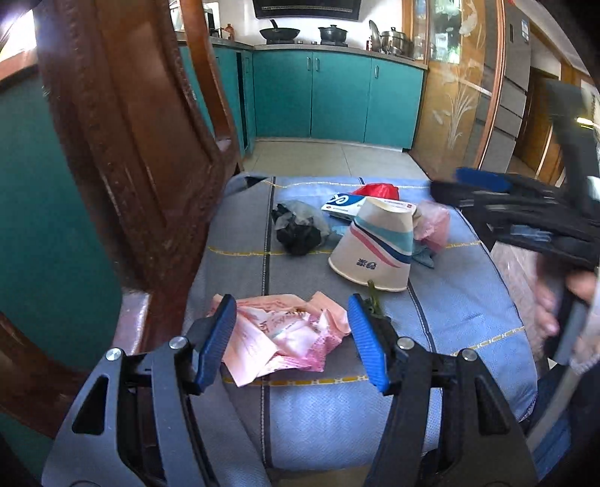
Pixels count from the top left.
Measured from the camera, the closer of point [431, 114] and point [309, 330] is point [309, 330].
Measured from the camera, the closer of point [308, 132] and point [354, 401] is point [354, 401].
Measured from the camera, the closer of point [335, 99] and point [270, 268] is point [270, 268].
